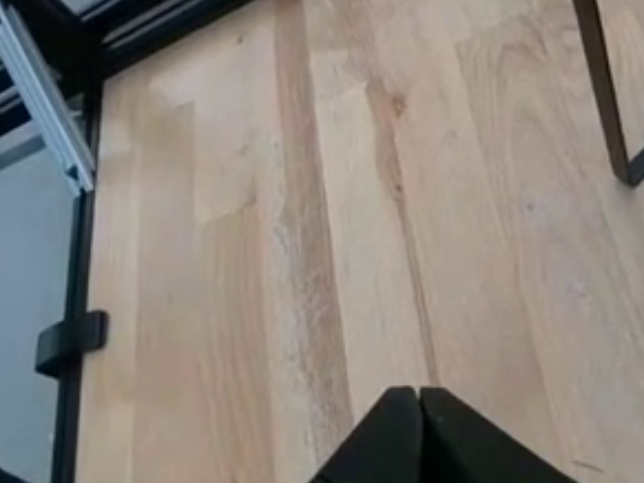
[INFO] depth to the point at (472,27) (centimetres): 42.7
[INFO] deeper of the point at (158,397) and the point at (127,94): point at (127,94)
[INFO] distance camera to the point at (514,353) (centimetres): 32.3
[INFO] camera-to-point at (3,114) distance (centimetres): 62.3
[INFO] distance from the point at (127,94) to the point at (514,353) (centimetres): 38.4
